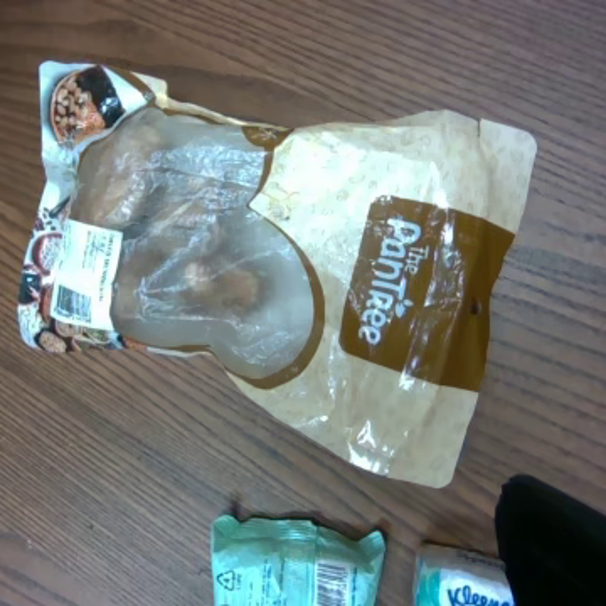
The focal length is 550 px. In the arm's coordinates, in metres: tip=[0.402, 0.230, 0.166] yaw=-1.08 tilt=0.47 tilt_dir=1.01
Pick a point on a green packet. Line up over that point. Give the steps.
Green packet: at (287, 563)
Spot straight below the gripper: (317, 375)
Gap right in the image ≈ -0.013 m
Gap up in the image ≈ -0.087 m
Image right, in the arm's axes = (cos(yaw), sin(yaw)) = (cos(-1.08), sin(-1.08)) = (0.471, -0.882)
Image up, in the arm's axes = (-sin(yaw), cos(yaw)) = (0.882, 0.471)
Move = gap right × image right + gap up × image up = -0.013 × (0.471, -0.882) + (-0.087) × (0.882, 0.471) = (-0.083, -0.030) m
Target = tip + move = (0.402, 0.230) + (-0.083, -0.030) = (0.319, 0.200) m
Distance to move = √((-0.083)² + (-0.030)²) = 0.088 m
Lined up already (within 0.02 m)? 0.088 ≥ 0.02, so no
